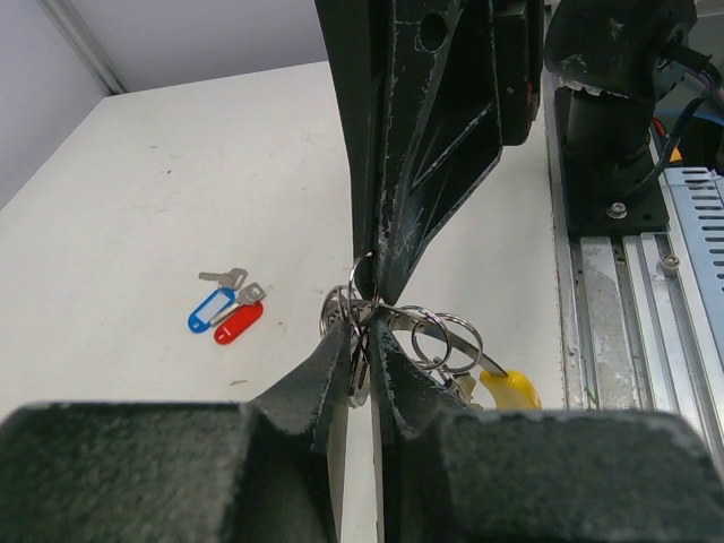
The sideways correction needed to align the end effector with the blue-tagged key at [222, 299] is 5.0 in left.
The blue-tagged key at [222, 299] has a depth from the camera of 15.6 in.
